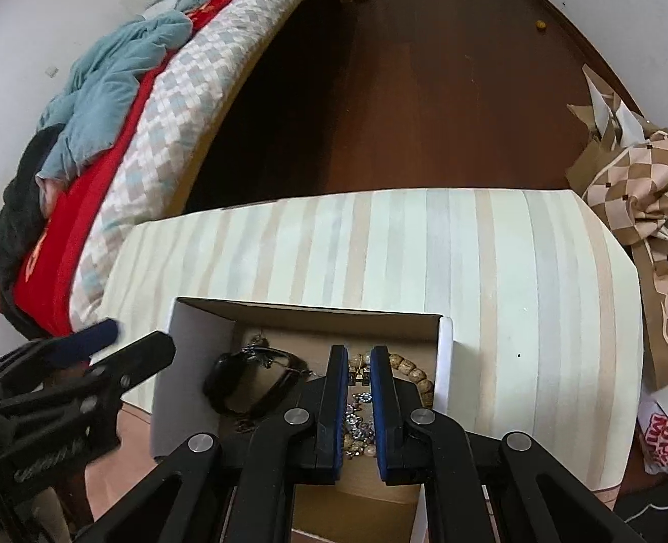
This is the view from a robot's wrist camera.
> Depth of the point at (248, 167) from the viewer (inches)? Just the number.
39.0
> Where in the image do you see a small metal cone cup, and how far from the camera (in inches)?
Not found.
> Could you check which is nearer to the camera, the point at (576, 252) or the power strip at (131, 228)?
Not in this picture.
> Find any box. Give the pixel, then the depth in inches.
(194, 346), 8.0 inches
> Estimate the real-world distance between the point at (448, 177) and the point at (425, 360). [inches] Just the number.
25.7
